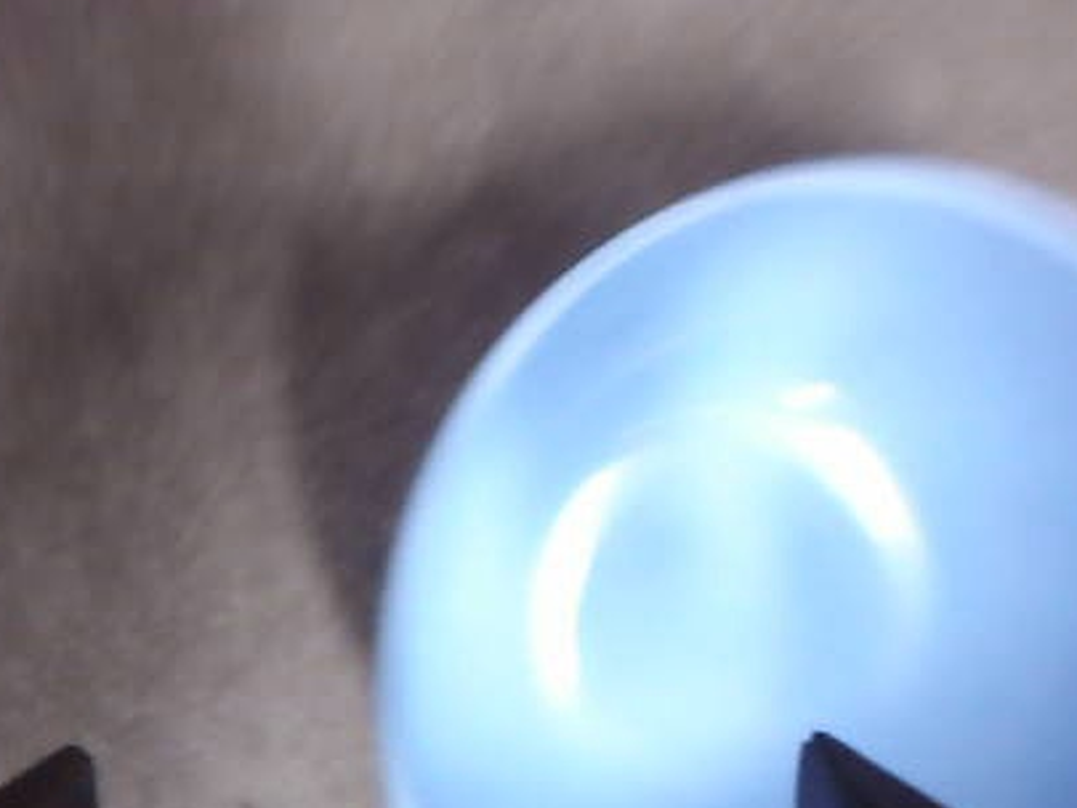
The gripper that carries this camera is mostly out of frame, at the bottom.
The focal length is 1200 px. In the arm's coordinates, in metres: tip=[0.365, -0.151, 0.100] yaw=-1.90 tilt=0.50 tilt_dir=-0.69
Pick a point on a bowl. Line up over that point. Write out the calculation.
Bowl: pixel (857, 647)
Spot straight below the gripper: (400, 734)
Offset right in the image: about 0.084 m
Offset up in the image: about 0.010 m
Image right, in the arm's axes = (cos(yaw), sin(yaw)) = (cos(-1.90), sin(-1.90)) = (-0.323, -0.946)
Image up, in the arm's axes = (-sin(yaw), cos(yaw)) = (0.946, -0.323)
Move = offset right * image right + offset up * image up = 0.084 * (-0.323, -0.946) + 0.010 * (0.946, -0.323) = (-0.018, -0.083) m
Target = tip + move = (0.365, -0.151) + (-0.018, -0.083) = (0.347, -0.234) m
Distance to move = sqrt((-0.018)^2 + (-0.083)^2) = 0.085 m
Lined up before moving (within 0.02 m)? 0.085 >= 0.02, so no
